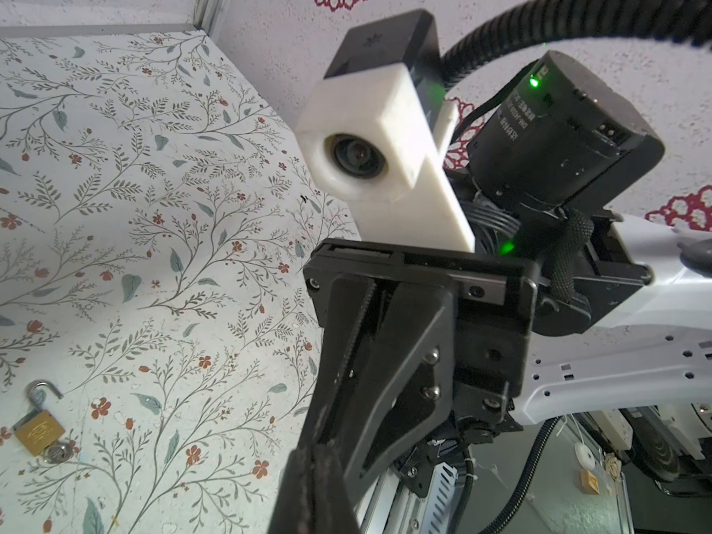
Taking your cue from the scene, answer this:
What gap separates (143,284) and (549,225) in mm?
382

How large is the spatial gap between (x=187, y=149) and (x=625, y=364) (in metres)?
0.595

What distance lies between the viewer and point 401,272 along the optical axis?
145mm

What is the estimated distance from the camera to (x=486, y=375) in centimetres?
15.6

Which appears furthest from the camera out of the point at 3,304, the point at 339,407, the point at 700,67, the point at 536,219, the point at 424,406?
the point at 700,67

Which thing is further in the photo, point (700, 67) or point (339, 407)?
point (700, 67)

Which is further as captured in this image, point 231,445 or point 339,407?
point 231,445

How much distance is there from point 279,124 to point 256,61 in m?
0.149

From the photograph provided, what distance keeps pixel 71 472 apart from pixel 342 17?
2.319 feet

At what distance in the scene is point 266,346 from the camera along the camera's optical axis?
416 mm

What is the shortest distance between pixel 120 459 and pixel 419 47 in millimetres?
362

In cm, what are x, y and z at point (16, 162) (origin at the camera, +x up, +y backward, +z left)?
(10.9, -32.5, 37.6)

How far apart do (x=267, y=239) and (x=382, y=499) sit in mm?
365

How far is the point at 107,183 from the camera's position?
1.248 ft

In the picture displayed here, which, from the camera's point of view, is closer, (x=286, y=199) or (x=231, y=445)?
(x=231, y=445)

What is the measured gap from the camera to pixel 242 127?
1.936 feet

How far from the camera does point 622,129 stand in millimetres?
152

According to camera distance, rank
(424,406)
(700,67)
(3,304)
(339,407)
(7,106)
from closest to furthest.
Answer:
(339,407)
(424,406)
(3,304)
(7,106)
(700,67)

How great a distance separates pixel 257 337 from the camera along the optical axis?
0.414 metres

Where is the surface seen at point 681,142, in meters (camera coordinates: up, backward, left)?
(0.157, -0.526, -0.436)

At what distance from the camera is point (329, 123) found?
9.4cm

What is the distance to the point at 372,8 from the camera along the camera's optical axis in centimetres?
58.0

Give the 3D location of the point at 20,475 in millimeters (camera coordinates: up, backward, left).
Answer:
(-155, -227, 264)
